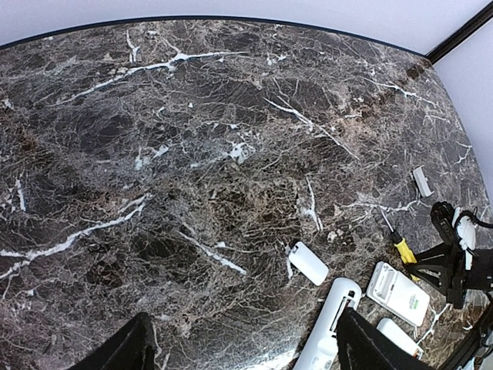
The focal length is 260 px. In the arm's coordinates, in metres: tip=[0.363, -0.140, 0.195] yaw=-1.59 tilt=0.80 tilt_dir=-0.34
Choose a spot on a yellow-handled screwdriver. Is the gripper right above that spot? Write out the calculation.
Yellow-handled screwdriver: at (408, 257)
Where the gripper would land: (190, 292)
Error right in the picture ≈ 0.317 m
Error up in the picture ≈ 0.023 m
Picture right, in the arm's axes = (cos(yaw), sin(yaw)) = (cos(-1.59), sin(-1.59)) = (-0.019, -1.000)
Picture up, in the arm's axes = (-sin(yaw), cos(yaw)) = (1.000, -0.019)
Move = error right × picture right + error up × picture up = 0.317 × (-0.019, -1.000) + 0.023 × (1.000, -0.019) = (0.017, -0.317) m
Target = tip + move = (0.363, -0.140) + (0.017, -0.317) = (0.380, -0.457) m
Distance to move = √(0.017² + (-0.317)²) = 0.317 m
Lined up (within 0.02 m)? 0.317 ≥ 0.02, so no
